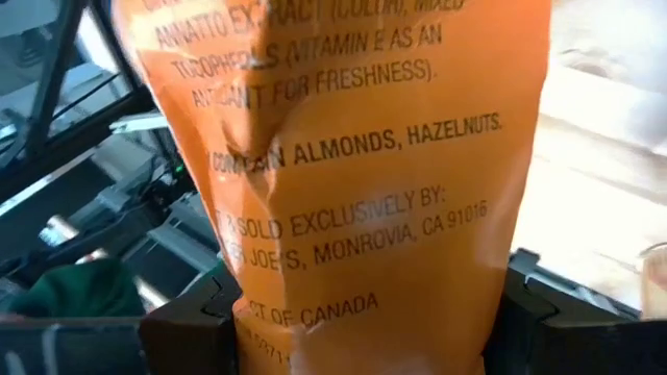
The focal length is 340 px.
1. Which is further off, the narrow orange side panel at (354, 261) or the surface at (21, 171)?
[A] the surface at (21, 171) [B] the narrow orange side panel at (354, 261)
A
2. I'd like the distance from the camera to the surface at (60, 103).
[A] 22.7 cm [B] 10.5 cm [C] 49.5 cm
C
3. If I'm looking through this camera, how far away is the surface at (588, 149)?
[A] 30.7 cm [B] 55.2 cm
A
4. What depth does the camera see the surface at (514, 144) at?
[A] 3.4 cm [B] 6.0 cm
B
